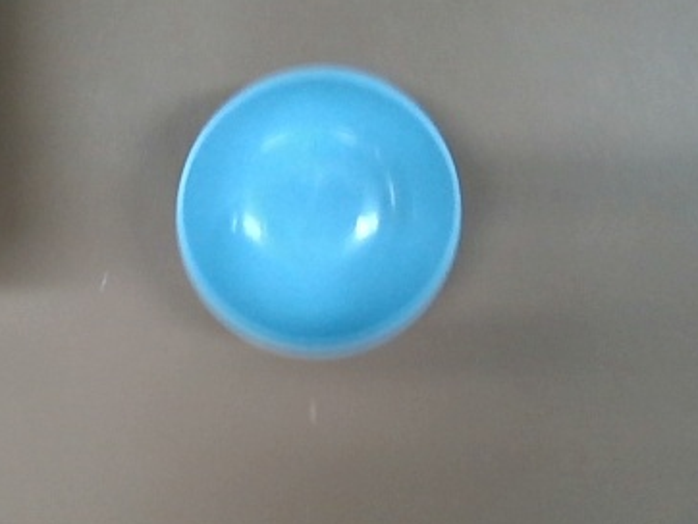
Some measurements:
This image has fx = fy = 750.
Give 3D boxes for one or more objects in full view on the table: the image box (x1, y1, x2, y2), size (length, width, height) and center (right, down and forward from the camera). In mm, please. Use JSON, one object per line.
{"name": "blue bowl", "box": [175, 67, 461, 358], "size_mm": [139, 136, 40], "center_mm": [-18, -25, 391]}

